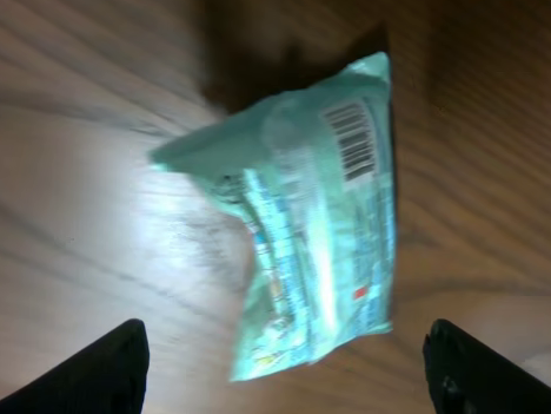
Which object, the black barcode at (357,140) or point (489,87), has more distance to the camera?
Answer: Point (489,87).
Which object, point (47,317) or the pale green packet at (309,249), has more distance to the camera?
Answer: Point (47,317).
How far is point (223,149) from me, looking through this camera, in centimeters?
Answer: Approx. 10.5 cm.
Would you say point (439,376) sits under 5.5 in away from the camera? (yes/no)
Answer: Yes.
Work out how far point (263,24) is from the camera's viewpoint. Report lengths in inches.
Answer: Approx. 5.1 in.
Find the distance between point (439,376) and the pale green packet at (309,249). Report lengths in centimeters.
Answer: Approx. 4.7 cm.
